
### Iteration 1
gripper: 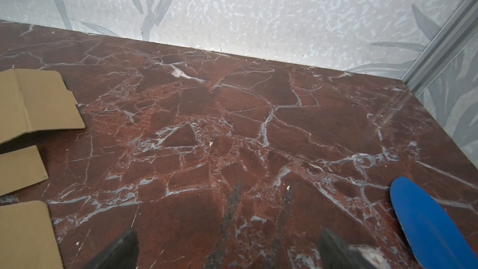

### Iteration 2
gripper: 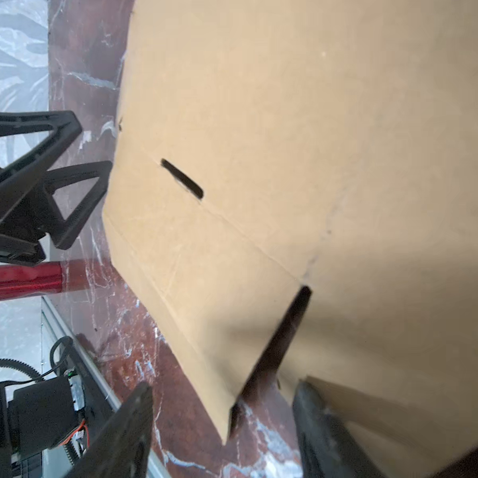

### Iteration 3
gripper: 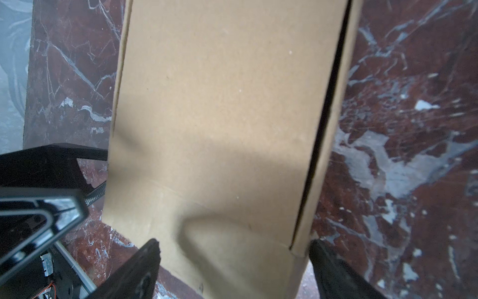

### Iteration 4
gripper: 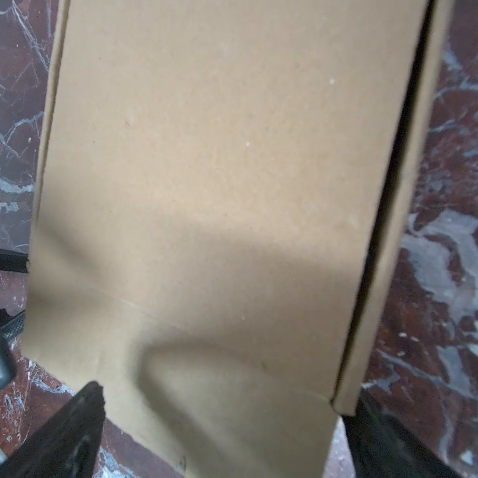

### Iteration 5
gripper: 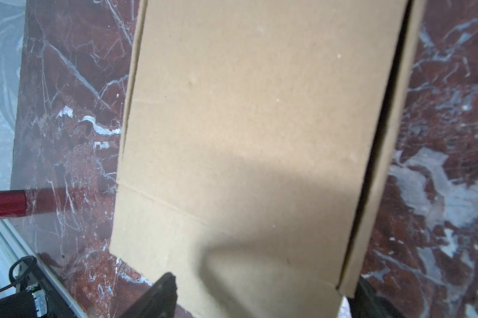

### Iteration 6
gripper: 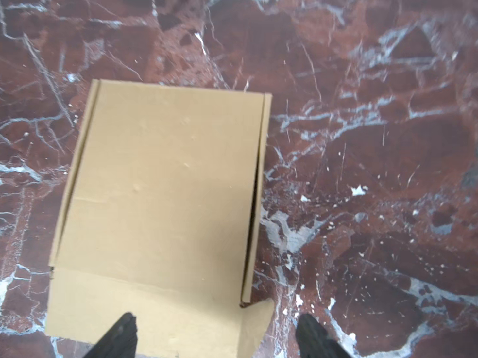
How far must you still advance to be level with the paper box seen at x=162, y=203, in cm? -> I'd say 9.1 cm.
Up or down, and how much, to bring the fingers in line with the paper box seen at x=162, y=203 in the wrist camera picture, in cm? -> Target offset 0.6 cm up.
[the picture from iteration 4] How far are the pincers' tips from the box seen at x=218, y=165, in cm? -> Estimated at 7.3 cm.
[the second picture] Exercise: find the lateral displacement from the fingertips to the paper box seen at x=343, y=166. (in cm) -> Should be 3.8 cm right.
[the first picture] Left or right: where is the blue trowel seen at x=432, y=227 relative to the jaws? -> Looks like right.
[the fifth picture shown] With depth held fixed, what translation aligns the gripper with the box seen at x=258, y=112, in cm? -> Just 0.1 cm right and 6.8 cm up.
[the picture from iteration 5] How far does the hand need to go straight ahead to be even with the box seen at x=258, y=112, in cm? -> The box seen at x=258, y=112 is 2.8 cm ahead.
